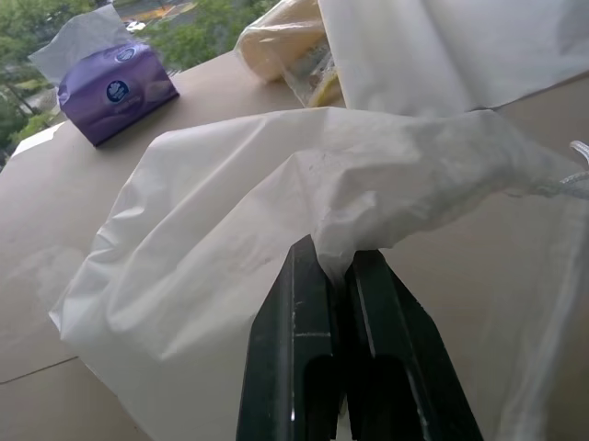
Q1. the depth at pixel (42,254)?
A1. Roughly 32.7 cm.

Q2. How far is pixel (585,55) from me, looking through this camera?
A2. Depth: 23.2 cm.

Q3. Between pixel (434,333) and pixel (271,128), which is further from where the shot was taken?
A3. I'd go with pixel (271,128).

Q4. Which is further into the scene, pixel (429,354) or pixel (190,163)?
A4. My answer is pixel (190,163).

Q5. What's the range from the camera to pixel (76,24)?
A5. The camera is 44.7 cm from pixel (76,24).

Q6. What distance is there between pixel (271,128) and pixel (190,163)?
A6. Looks like 4.4 cm.

